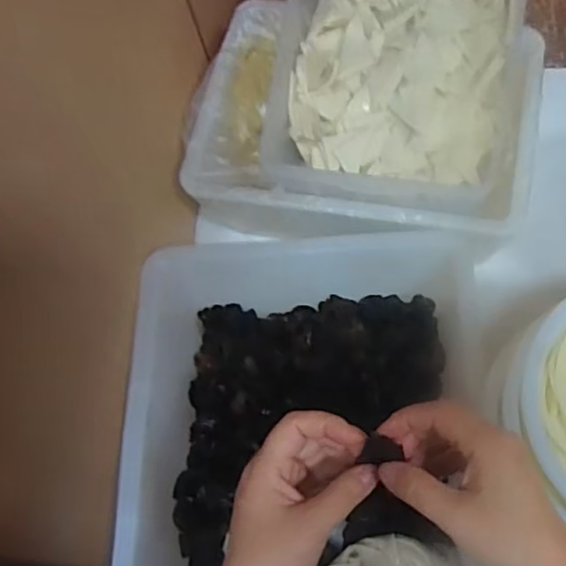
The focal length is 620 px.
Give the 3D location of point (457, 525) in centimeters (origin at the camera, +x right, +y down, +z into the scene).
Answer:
(8.7, 12.3, 29.1)

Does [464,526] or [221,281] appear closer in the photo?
[464,526]

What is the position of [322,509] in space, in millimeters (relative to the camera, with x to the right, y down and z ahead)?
(21, 125, 328)

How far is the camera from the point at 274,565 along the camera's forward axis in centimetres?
31.8

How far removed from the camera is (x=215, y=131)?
2.080 ft

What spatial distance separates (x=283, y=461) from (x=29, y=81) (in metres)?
0.27

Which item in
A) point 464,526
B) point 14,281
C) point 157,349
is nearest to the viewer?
point 464,526

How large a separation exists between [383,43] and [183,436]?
0.40 meters

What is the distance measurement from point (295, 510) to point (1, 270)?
215 mm

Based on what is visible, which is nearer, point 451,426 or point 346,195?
point 451,426

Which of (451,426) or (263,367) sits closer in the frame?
(451,426)

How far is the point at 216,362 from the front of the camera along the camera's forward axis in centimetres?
57.4

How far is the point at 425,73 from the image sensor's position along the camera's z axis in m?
0.58

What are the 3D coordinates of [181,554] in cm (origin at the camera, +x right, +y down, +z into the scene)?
(-8.2, 21.9, 48.9)

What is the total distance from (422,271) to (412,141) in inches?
4.57

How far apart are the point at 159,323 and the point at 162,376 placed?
0.145ft

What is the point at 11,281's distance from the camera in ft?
1.31

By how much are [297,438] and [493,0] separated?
1.634 ft

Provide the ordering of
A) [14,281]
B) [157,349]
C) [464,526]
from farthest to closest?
[157,349]
[14,281]
[464,526]

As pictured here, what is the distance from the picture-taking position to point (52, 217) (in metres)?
0.44

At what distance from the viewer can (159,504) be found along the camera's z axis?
0.49 m

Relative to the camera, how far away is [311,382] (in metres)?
0.55

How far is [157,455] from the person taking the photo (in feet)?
1.63
